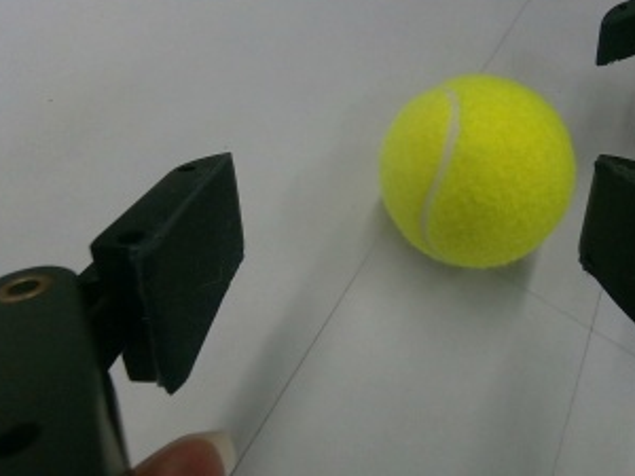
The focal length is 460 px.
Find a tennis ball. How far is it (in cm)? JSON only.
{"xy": [477, 168], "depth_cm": 13.4}
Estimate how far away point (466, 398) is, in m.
0.16
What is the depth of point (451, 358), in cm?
16.6
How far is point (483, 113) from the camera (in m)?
0.14
